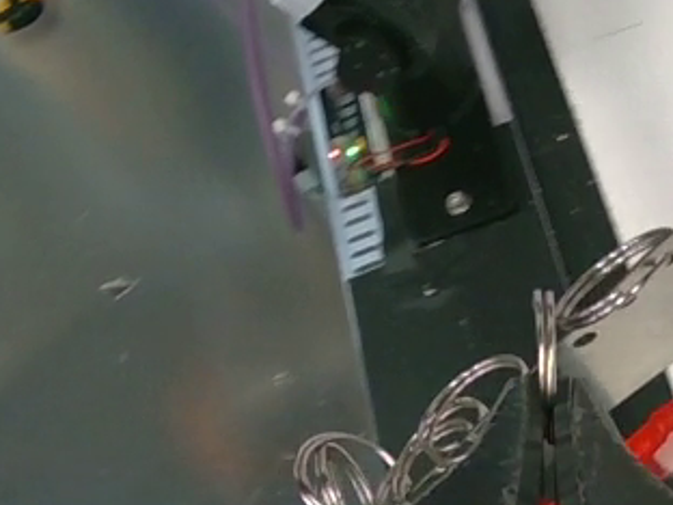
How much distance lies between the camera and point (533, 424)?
0.379 ft

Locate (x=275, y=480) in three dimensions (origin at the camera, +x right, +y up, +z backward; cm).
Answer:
(-3.2, -12.9, -54.5)

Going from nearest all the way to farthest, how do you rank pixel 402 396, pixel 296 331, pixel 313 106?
pixel 402 396, pixel 296 331, pixel 313 106

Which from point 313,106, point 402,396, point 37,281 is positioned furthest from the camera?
point 37,281

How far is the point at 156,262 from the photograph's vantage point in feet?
2.13

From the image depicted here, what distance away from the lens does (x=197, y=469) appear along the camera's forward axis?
57.0 cm

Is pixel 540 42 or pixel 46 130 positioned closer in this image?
pixel 540 42

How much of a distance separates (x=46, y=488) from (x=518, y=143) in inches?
13.94

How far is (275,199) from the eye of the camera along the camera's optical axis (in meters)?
0.63

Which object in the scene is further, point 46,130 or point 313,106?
point 46,130

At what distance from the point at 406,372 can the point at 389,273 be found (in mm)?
65

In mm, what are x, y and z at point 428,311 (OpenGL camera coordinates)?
(54, -35, -545)

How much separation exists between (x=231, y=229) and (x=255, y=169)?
4.5 cm

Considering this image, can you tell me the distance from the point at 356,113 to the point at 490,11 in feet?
0.38

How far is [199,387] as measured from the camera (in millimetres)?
593

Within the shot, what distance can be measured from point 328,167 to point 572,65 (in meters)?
0.17

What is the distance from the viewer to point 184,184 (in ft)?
2.19

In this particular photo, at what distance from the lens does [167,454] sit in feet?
1.92

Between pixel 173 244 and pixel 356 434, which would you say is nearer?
pixel 356 434

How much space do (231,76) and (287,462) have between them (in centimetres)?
28.7

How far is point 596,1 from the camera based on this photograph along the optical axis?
593 mm

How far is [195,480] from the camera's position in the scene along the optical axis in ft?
1.86

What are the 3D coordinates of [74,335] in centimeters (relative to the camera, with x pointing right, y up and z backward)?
(-16.2, -5.4, -65.1)
